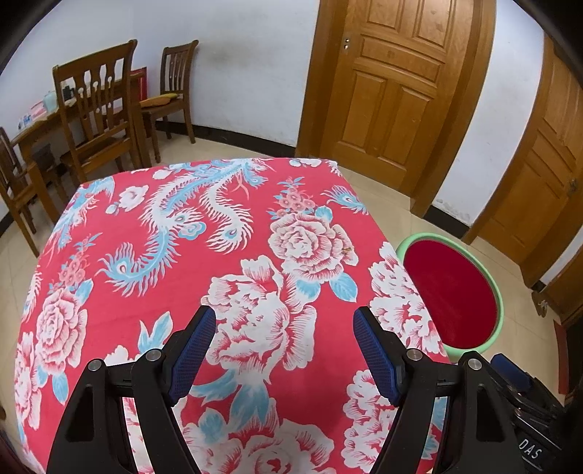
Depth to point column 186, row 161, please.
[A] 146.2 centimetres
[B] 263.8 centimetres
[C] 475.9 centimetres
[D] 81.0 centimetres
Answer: A
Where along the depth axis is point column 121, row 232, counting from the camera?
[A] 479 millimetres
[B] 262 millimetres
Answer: B
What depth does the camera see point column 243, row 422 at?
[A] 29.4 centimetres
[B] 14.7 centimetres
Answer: B
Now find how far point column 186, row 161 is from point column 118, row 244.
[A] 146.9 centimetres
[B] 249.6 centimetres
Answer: A
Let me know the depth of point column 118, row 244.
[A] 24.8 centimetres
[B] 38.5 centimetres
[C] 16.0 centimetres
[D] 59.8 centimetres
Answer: A
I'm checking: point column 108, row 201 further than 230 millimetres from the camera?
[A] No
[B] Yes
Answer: B
